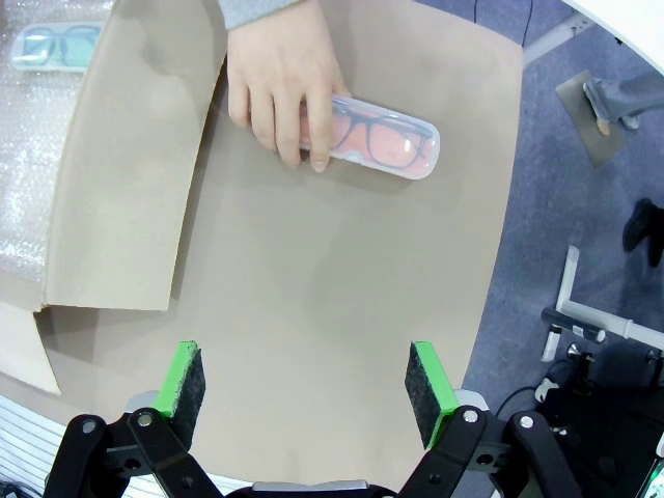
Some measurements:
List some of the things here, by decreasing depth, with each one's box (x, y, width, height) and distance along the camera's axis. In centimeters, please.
- black shoe: [622, 198, 36, 54]; 141.8 cm
- eyeglasses: [301, 96, 138, 83]; 35.6 cm
- bubble wrap: [0, 0, 113, 283]; 32.2 cm
- eyeglasses: [12, 23, 89, 47]; 30.2 cm
- cardboard box: [0, 0, 226, 393]; 29.0 cm

